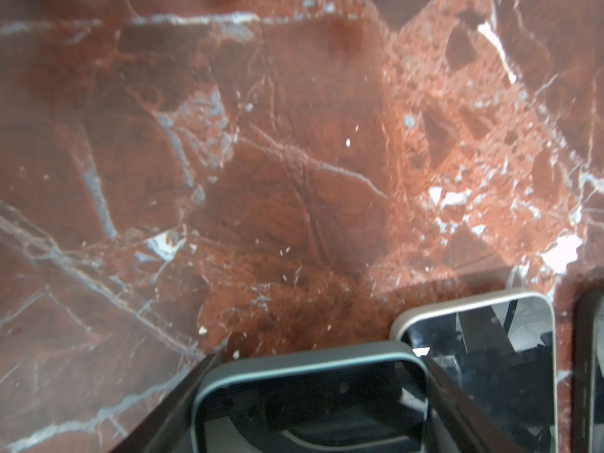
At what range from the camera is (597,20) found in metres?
0.106

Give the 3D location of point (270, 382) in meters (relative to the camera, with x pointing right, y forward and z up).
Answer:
(-0.009, 0.081, -0.046)

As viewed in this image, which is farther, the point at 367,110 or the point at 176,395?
the point at 367,110

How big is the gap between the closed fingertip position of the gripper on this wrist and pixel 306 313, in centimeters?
2.0

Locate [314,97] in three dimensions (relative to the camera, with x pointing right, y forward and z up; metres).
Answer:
(0.005, 0.098, 0.046)

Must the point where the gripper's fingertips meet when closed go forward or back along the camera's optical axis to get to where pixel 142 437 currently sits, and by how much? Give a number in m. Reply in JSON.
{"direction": "back", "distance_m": 0.032}

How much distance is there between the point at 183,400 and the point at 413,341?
0.081m

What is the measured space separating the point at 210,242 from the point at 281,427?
0.208 ft

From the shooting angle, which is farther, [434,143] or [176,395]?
[434,143]

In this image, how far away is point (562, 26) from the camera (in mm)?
105

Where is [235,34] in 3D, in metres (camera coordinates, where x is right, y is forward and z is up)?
(-0.024, 0.094, 0.065)

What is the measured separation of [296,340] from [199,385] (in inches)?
1.44

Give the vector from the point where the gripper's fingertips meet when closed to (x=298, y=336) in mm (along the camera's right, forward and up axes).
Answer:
(-7, 8, 9)

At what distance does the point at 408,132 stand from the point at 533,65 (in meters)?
0.066

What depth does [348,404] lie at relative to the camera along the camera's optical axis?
0.270ft

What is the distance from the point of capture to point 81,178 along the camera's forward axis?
9.3cm

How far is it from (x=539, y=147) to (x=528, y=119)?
0.013 m

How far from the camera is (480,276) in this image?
0.357 feet

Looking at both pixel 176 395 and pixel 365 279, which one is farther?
pixel 365 279

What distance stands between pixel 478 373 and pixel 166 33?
0.172 meters

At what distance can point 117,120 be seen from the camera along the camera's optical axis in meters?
0.093

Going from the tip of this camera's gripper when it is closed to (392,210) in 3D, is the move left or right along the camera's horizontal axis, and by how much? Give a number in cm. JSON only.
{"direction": "right", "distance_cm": 3.2}

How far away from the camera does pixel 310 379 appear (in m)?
0.081

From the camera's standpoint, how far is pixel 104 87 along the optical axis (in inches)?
3.61

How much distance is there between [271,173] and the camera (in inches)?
3.86
